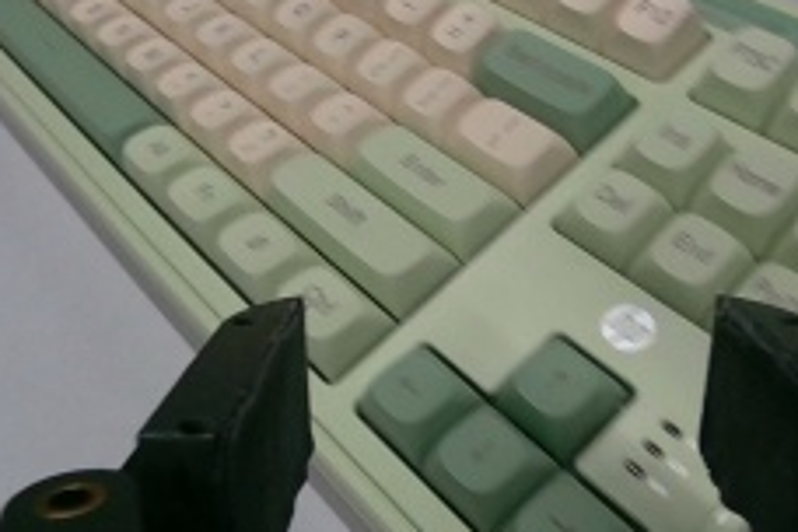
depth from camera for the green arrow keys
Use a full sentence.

The camera is separated from the green arrow keys by 0.131 m.

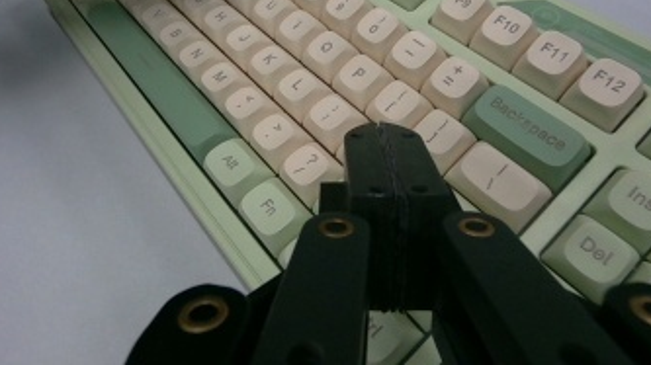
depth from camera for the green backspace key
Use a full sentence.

The camera is separated from the green backspace key by 0.129 m.

